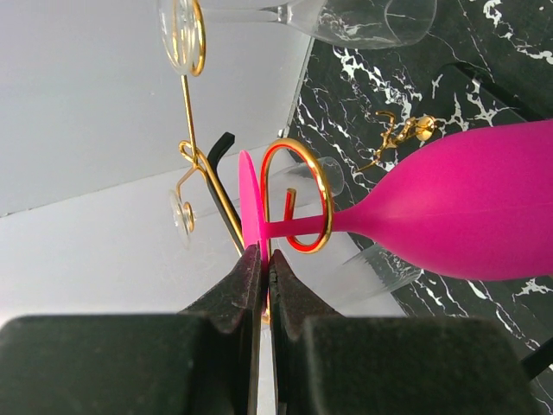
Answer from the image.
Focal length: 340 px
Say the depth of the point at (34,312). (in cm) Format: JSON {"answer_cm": 48.3}
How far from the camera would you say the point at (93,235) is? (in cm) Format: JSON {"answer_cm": 56.3}
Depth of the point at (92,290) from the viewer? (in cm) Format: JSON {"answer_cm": 51.3}
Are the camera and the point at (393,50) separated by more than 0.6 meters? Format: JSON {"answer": false}
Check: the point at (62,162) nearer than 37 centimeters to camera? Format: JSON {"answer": false}
